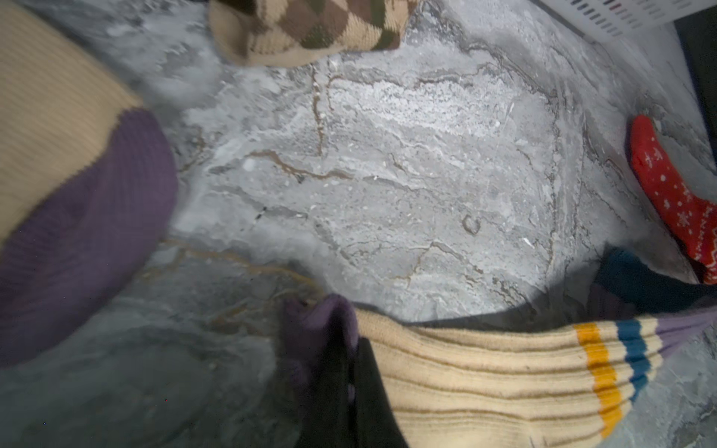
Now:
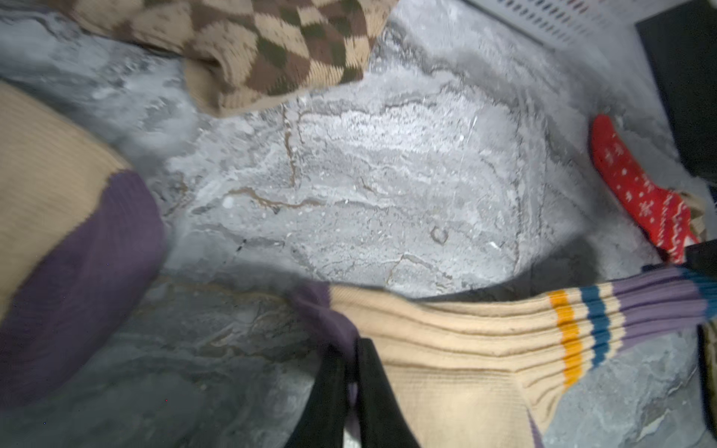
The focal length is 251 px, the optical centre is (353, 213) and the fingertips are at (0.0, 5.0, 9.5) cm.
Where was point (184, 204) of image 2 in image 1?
[201, 161]
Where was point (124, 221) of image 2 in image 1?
[134, 165]
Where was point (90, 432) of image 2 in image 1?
[83, 406]
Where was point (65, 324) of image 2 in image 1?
[62, 278]
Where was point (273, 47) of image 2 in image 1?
out of view
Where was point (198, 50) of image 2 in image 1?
out of view
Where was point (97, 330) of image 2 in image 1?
[96, 289]
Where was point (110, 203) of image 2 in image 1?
[120, 143]
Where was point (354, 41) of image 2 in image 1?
[394, 3]
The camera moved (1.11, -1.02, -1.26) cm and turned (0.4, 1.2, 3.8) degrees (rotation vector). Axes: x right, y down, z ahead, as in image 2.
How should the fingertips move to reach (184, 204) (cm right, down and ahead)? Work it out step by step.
Match in image 1: (201, 161)
Lens distortion: small
Corrected for the turn = (201, 161) rotated by (-0.4, -1.2, -3.8) degrees = (191, 173)
Shift in y = 173 − 204 = -31 px
Pixels from centre = 173 − 213 = -40 px
Depth = (focal length × move down − pixels from centre × move ahead) / shift = (251 × (-1.02) − (-40) × (-1.26)) / (-31) = (-256.02 − 50.4) / (-31) = -306.42 / (-31) = 9.9 cm
Right of the camera = (x − centre x) × depth / focal length = (184 − 353) × 9.9 / 251 = -6.7 cm
Down from the camera = (y − centre y) × depth / focal length = (204 − 213) × 9.9 / 251 = -0.4 cm
Offset = (right, down, depth) − fingertips = (-6.7, -0.4, 9.9) − (0.0, 5.0, 9.5) = (-6.7, -5.4, 0.4) cm
Is that point where the fingertips would close? no
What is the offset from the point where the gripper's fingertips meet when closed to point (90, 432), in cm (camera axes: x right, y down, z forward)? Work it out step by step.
Match in image 1: (83, 406)
Lens distortion: small
Corrected for the turn = (83, 406) rotated by (-0.4, -1.2, -3.8) degrees = (84, 431)
Shift in x = 84 − 90 = -6 px, too small to triangulate
Depth ≈ 8.2 cm
Right of the camera ≈ -8.6 cm
Down from the camera ≈ 6.7 cm
Offset = (right, down, depth) − fingertips = (-8.6, 6.7, 8.2) − (0.0, 5.0, 9.5) = (-8.6, 1.7, -1.3) cm
Is that point where the fingertips would close? no
